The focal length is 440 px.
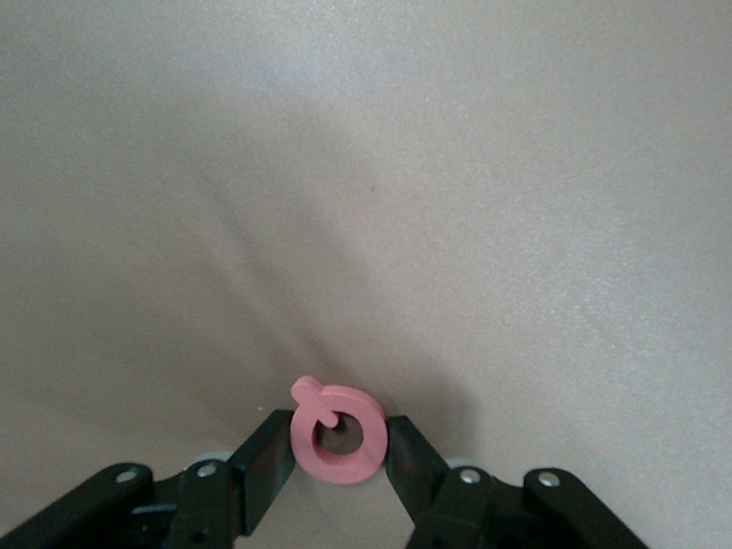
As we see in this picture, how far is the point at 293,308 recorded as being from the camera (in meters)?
0.15

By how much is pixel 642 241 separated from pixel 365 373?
98 mm

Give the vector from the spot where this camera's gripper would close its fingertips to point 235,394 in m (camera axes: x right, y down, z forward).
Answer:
(-0.035, -0.023, -0.014)

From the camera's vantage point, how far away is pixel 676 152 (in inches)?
5.31

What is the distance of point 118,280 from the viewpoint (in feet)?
0.48

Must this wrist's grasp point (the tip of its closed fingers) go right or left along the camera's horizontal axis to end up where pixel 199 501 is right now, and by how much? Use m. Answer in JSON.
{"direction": "left", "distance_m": 0.027}

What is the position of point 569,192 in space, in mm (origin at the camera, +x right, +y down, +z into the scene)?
(62, -27, 138)

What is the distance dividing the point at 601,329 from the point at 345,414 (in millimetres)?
88

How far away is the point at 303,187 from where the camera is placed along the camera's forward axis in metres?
0.14

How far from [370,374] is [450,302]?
0.04 m

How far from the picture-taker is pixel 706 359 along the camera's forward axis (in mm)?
142

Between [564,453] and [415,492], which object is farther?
[564,453]

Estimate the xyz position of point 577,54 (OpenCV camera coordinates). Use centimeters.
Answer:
(6.3, -6.8, 13.3)

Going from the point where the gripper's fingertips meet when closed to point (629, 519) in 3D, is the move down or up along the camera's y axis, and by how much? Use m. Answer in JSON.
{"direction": "down", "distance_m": 0.019}

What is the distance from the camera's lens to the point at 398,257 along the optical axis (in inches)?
5.62

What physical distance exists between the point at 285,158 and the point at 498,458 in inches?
4.77

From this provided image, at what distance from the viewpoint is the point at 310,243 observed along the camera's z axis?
0.470 feet

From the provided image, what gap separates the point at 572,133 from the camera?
0.445ft

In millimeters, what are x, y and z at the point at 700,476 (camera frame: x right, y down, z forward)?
(110, 66, 147)

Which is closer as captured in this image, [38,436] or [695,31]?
[695,31]

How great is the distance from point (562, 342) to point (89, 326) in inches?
6.22

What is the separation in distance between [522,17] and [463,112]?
0.03 meters

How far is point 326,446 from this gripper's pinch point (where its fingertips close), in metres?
0.02

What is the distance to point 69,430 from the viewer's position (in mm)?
155
